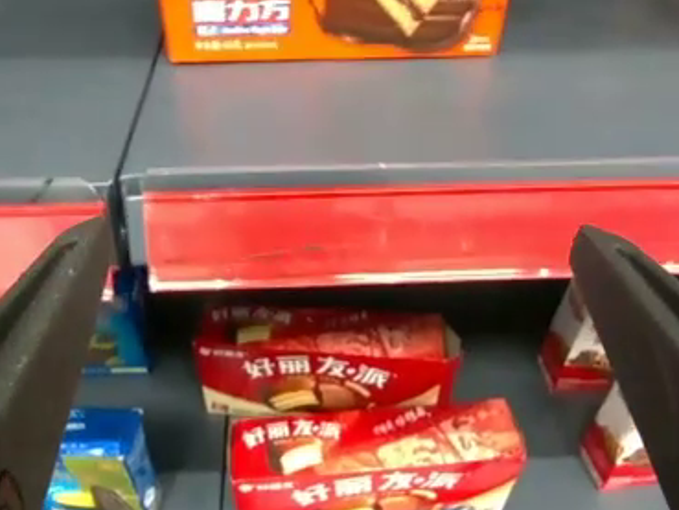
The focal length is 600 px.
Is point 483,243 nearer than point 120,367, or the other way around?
point 483,243

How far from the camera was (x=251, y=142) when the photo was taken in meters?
0.226

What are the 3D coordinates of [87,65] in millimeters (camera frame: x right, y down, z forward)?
(-121, -91, 279)

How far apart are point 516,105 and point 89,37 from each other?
21.6 centimetres

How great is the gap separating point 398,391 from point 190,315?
242mm

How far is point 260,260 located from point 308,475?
10.29 inches

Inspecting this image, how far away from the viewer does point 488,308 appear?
65.4cm

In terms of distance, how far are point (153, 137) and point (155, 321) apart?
422 mm

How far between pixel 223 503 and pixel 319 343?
0.160m

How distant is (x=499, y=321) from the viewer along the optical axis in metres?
0.644

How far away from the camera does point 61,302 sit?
0.093m

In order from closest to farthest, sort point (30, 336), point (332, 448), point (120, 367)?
point (30, 336) → point (332, 448) → point (120, 367)

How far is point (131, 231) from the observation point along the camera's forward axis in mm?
211

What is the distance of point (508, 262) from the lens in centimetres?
22.4

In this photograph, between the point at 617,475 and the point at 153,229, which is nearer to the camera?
the point at 153,229

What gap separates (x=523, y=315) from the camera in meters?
0.652

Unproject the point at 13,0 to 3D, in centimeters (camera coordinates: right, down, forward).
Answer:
(-19.4, -15.1, 34.2)

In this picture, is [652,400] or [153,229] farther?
[153,229]

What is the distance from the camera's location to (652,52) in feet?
0.980

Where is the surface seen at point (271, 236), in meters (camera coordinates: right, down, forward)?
(-0.025, -0.006, 0.213)

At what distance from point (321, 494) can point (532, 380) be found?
0.864ft

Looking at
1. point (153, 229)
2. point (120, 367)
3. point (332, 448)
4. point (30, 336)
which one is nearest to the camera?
point (30, 336)

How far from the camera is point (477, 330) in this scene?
0.635 metres
